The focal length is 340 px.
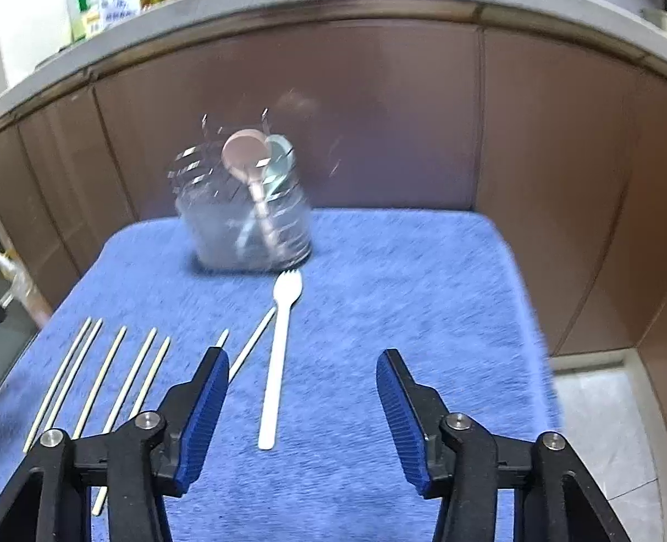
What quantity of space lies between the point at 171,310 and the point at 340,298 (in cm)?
18.6

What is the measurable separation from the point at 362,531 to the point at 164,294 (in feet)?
1.070

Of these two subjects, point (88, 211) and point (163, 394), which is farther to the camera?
point (88, 211)

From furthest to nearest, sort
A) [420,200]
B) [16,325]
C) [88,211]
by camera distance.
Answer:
[16,325], [88,211], [420,200]

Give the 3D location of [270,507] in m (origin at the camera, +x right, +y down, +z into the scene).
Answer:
(-0.038, 0.159, 0.183)

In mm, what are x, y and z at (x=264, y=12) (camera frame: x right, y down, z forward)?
(-74, -309, 312)

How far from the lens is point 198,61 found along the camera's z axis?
0.355 meters

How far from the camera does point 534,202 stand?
44.0cm

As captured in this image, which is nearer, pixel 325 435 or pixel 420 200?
pixel 325 435

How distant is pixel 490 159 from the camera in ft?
1.350

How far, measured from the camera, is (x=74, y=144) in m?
0.434

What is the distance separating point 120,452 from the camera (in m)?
0.057

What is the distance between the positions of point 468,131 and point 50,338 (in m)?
0.600

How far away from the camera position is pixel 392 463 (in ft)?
0.677

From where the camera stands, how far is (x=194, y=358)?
11.41 inches

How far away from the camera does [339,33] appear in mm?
329

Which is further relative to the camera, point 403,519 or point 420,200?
point 420,200

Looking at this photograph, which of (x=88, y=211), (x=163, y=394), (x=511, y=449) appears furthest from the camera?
(x=88, y=211)

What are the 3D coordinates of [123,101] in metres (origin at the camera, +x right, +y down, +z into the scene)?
(-0.308, -0.255, 0.389)

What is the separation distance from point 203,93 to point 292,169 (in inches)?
7.71

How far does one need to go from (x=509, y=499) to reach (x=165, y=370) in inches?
12.04

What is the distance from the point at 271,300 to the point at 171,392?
261mm

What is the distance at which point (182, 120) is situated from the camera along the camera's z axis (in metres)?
0.411
